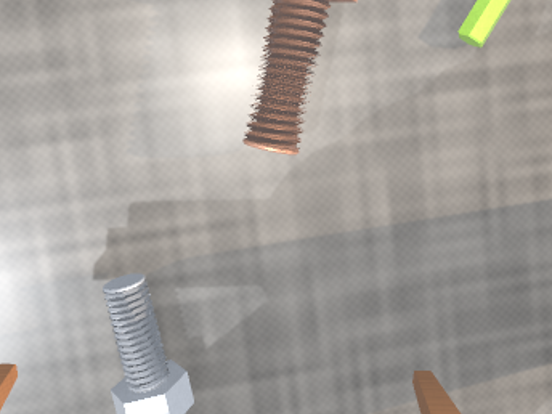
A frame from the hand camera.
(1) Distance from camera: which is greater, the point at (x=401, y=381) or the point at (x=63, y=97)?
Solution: The point at (x=401, y=381)
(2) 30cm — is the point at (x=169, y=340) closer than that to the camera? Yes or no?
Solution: Yes
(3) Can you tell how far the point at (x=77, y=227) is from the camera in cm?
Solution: 16.4cm
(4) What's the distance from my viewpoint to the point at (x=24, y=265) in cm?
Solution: 16.5cm
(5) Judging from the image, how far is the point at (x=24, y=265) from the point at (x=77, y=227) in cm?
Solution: 1.8cm
